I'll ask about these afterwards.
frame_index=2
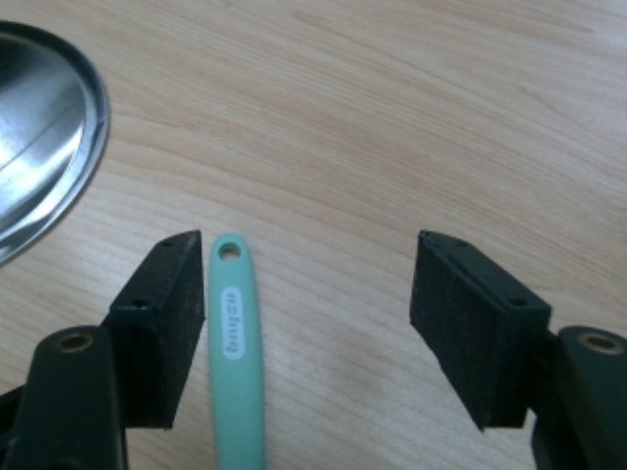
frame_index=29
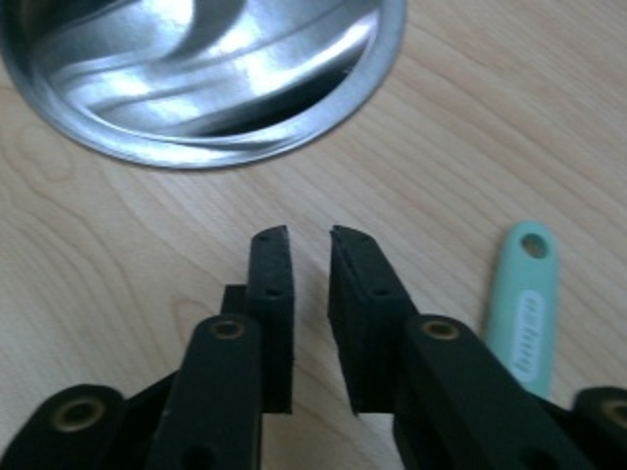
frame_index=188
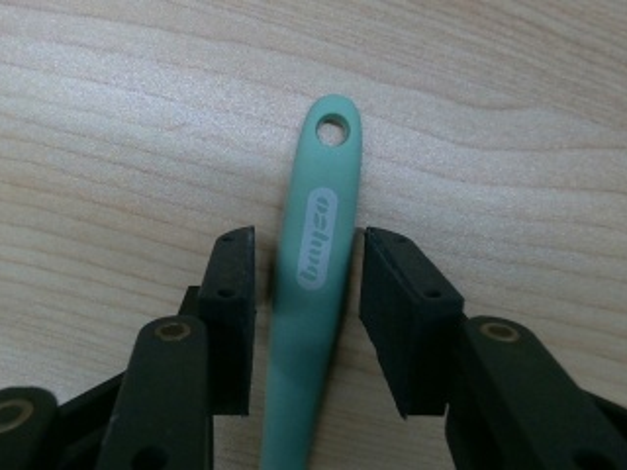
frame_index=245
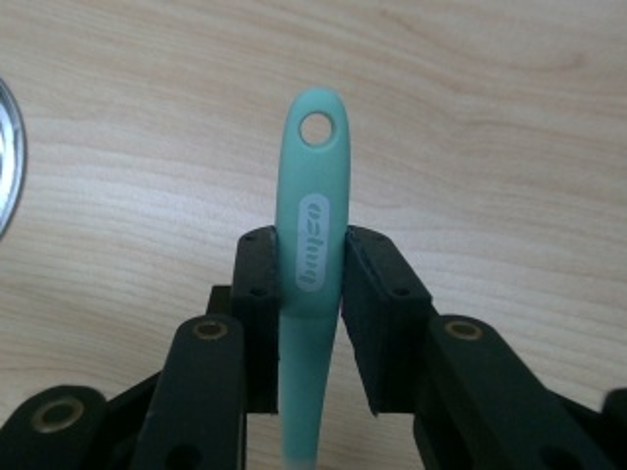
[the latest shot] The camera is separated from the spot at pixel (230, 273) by 19.3 centimeters.
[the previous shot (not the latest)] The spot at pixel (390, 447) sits 11.8 centimeters from the camera.
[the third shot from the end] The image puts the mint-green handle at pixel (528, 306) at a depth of 12.0 centimeters.
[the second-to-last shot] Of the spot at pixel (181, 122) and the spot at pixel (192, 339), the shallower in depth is the spot at pixel (192, 339).
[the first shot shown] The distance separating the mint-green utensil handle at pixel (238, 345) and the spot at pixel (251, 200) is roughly 6.0 centimeters.
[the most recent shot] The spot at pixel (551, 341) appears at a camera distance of 19.3 centimeters.
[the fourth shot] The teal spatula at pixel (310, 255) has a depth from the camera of 10.2 centimeters.
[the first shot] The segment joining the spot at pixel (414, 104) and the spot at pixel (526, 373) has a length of 15.1 centimeters.
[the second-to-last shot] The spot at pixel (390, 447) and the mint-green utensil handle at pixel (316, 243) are 6.1 centimeters apart.
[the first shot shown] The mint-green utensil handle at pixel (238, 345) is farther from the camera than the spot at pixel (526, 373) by 6.2 centimeters.
